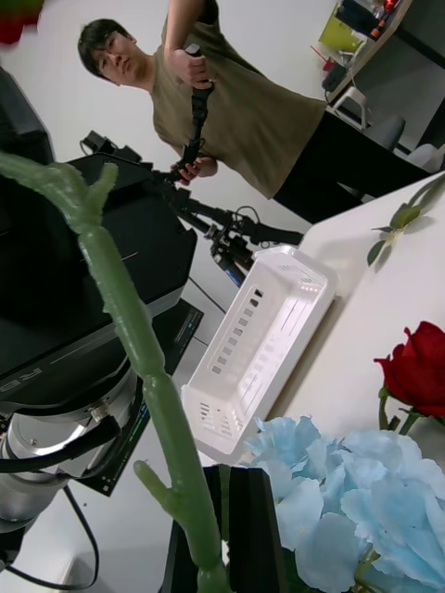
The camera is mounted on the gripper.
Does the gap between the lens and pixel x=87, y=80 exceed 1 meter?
Yep.
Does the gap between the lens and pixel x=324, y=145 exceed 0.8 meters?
Yep.
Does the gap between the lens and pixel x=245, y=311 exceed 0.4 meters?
Yep.
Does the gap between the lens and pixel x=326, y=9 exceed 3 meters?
Nope.
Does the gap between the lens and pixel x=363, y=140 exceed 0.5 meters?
Yep.
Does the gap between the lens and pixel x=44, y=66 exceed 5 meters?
Nope.
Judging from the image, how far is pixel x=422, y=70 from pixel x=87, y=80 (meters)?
2.12 meters.
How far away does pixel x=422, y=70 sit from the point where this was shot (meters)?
2.34 meters.
